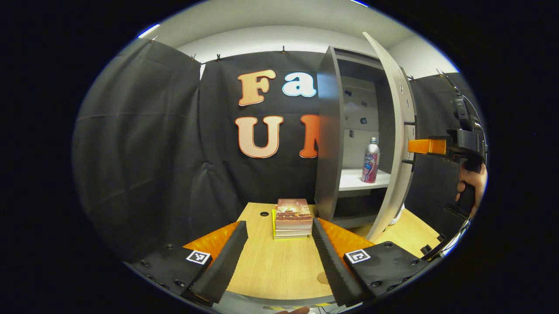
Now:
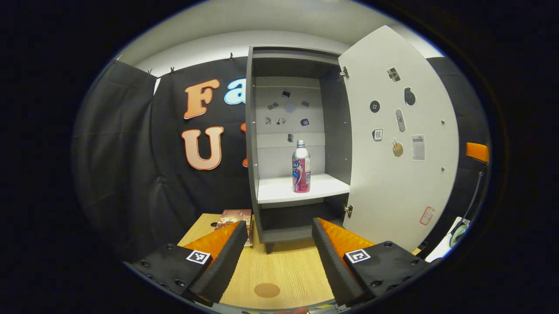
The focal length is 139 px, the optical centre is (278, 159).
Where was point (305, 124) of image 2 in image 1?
[364, 122]
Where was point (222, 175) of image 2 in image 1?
[276, 164]
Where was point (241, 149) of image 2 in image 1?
[300, 140]
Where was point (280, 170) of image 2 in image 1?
hidden
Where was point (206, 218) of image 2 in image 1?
[253, 207]
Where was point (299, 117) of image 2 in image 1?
[359, 115]
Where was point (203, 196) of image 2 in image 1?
[253, 185]
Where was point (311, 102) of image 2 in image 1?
[369, 103]
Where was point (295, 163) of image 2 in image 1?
[369, 156]
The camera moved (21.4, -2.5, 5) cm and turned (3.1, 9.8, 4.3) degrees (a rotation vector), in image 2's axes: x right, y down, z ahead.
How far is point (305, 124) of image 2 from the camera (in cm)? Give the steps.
Same point in image 1: (364, 122)
Lens distortion: too large to triangulate
Depth ≈ 72.3 cm
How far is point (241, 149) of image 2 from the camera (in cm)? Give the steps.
Same point in image 1: (300, 140)
Lens distortion: small
Without the rotation = (300, 140) rotated by (-3.1, -9.8, -4.3) degrees = (275, 147)
Disparity in x = 275 − 241 = 34 px
Pixels from centre = 275 − 278 = -3 px
Depth = (focal length × move right − pixels from centre × move ahead) / disparity = (139 × 21.4 − (-3) × 5) / 34 = (2974.6 − (-15)) / 34 = 2989.6 / 34 = 87.9 cm
